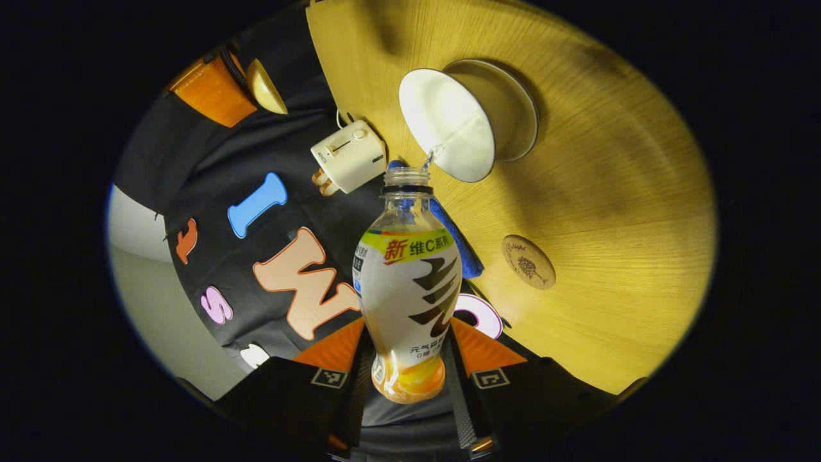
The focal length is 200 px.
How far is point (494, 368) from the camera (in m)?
0.067
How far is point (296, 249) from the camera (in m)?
0.637
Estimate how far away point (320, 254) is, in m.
0.640
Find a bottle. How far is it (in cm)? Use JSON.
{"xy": [406, 260], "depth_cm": 8.7}
